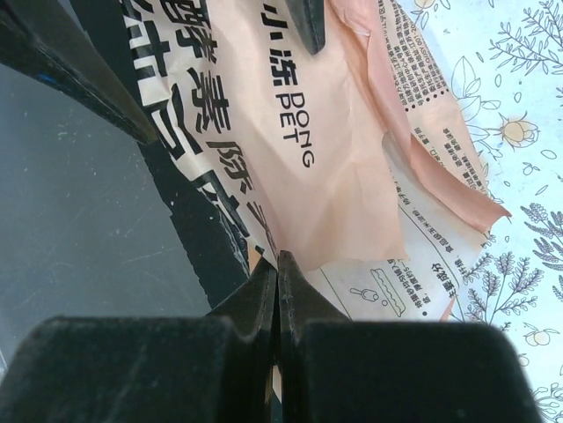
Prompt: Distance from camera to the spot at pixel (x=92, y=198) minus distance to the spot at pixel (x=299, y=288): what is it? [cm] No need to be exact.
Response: 27 centimeters.

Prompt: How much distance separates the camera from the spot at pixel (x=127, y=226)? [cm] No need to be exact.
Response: 35 centimeters.

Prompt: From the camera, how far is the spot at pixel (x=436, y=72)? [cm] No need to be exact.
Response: 18 centimeters.

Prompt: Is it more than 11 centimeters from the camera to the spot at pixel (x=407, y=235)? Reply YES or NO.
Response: YES.

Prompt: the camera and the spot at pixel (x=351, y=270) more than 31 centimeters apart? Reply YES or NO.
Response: NO.

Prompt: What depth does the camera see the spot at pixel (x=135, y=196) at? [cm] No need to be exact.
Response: 34 centimeters.

